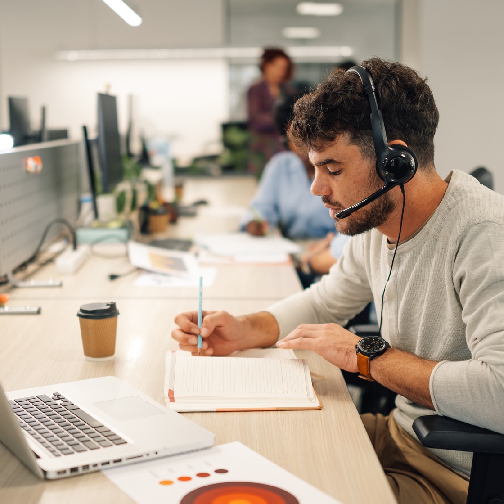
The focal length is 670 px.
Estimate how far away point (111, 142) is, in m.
2.535
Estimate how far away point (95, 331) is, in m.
1.312
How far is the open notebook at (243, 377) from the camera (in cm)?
117.0
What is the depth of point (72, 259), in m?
2.166
